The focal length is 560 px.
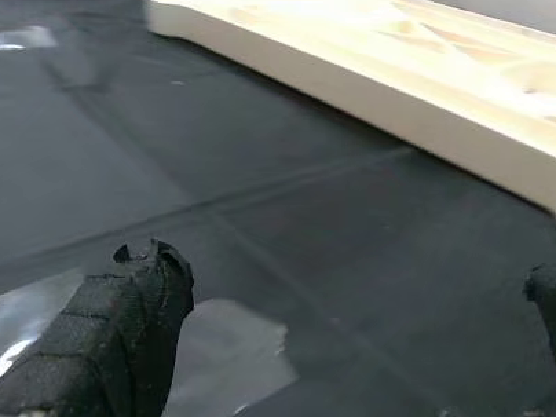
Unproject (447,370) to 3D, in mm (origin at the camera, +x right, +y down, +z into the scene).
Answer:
(58, 56, 188)

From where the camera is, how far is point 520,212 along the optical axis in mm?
285

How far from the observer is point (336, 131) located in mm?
353

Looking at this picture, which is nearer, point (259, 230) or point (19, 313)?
point (19, 313)

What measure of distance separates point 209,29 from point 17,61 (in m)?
0.142

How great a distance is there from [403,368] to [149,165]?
171mm

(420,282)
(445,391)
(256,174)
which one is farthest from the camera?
(256,174)

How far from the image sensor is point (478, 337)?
0.666 feet

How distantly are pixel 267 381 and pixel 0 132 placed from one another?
8.60 inches

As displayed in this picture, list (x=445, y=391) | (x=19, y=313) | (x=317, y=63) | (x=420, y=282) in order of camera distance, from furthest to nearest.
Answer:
(x=317, y=63) > (x=420, y=282) > (x=19, y=313) > (x=445, y=391)

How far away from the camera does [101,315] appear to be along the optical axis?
76 mm

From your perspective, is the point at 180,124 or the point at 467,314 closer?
the point at 467,314

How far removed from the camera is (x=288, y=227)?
0.257 m

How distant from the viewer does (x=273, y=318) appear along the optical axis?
20.4cm

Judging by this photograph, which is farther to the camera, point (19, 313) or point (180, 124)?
point (180, 124)

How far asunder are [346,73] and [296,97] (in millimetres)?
43

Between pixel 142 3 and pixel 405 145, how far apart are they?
344 millimetres

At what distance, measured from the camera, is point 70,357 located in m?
0.068

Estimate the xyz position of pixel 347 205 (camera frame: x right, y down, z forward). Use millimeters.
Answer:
(35, -1, 278)

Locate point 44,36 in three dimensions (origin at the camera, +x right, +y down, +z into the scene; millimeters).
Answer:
(-180, -133, 452)

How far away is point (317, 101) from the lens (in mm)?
393

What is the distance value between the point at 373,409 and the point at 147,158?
0.184m

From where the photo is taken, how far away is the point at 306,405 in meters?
0.172
